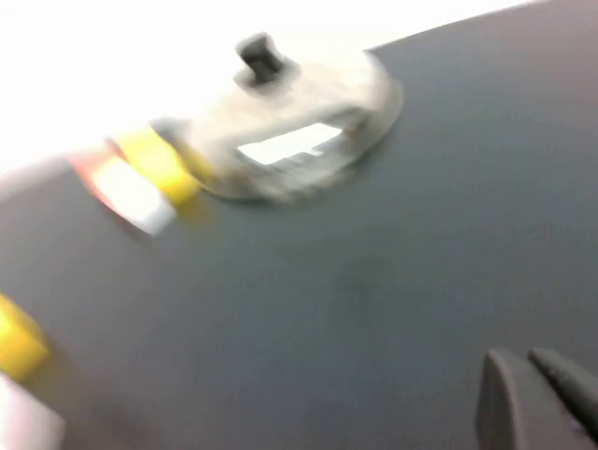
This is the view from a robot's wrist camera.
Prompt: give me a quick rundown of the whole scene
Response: A blurry, tilted view of a dark tabletop with a bright white background behind it. A shiny silver lid-like object with a black knob sits near the far edge, with yellow, white and reddish items to its left. More yellow and white shows at the left edge, and dark gripper fingertips poke in at the bottom right.

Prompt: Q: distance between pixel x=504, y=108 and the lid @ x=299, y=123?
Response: Roughly 15.6 centimeters.

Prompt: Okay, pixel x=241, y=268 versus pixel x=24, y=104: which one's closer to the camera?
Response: It looks like pixel x=241, y=268 is nearer.

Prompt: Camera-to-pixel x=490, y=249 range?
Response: Roughly 33.0 centimeters.

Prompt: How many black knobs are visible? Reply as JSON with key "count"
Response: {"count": 1}

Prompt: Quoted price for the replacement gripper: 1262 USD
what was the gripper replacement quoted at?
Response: 1262 USD

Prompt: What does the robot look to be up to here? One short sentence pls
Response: It seems to be moving over a dark tabletop with a few objects on it, maybe to pick one up.

